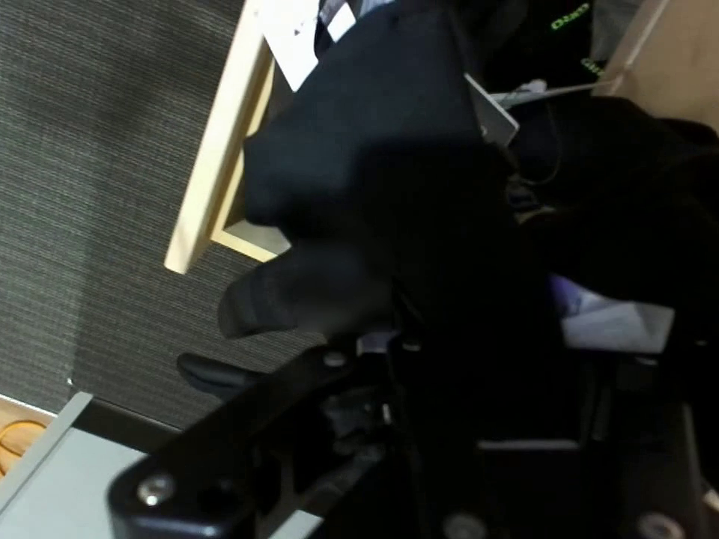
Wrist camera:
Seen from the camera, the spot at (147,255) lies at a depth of 46.8 inches.
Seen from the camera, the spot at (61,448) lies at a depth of 47.6 inches.
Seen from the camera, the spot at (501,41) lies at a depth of 16.6 inches.
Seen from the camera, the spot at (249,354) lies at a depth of 50.6 inches.
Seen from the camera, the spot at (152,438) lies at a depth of 52.6 inches.
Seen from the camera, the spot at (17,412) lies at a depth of 55.0 inches.
